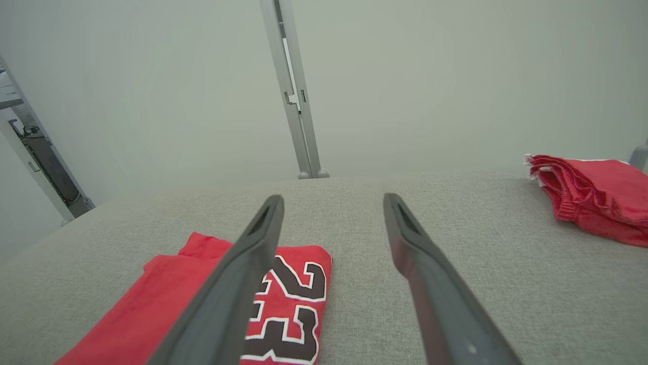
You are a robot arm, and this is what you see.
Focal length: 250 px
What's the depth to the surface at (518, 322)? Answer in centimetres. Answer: 19.3
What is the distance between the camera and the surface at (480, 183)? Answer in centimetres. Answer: 38.6
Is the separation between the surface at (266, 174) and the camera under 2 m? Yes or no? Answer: Yes.
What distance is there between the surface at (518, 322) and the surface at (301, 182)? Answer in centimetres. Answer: 37.8
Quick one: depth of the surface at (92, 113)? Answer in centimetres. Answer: 87.9
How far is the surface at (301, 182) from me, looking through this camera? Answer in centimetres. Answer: 49.5
